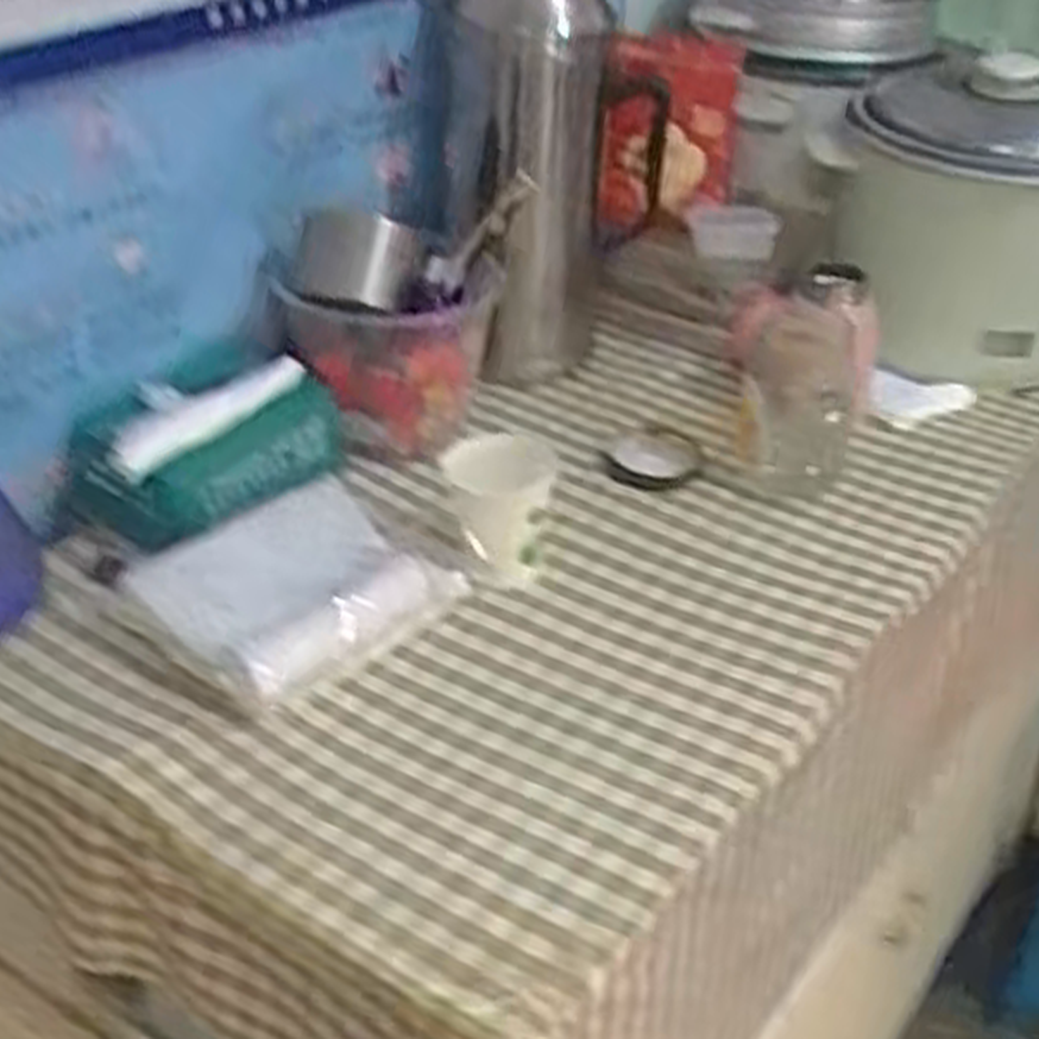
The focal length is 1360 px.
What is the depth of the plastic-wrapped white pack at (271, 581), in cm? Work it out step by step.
Edges: (115, 612), (469, 587)
Physical size ≈ 22.4 cm
Size in the image = √((469 − 115)² + (612 − 587)²) = 355 px
Depth = focal length × physical size ÷ size in the image = 1360 × 22.4 ÷ 355 = 85.8 cm
